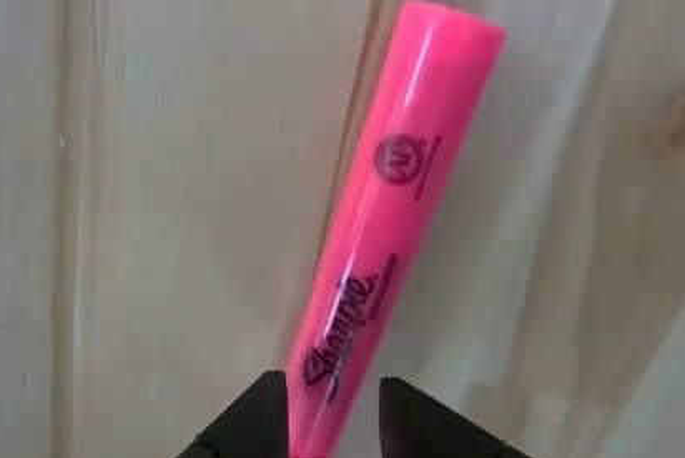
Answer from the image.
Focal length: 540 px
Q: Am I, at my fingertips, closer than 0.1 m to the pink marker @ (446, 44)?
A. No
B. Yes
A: B. Yes
